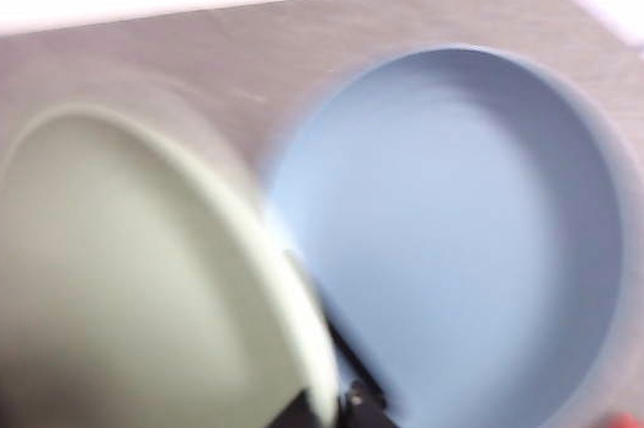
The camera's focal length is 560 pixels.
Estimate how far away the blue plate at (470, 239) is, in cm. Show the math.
Physical span: about 17.3 cm
Edges: (376, 67), (577, 400)
Apparent span = sqrt((577 - 376)^2 + (400 - 67)^2) = 389 px
Distance from the camera = focal length * physical span / apparent span = 560 * 17.3 / 389 = 24.9 cm
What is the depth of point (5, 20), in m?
0.45
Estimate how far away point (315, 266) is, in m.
0.31
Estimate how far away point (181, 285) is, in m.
0.15
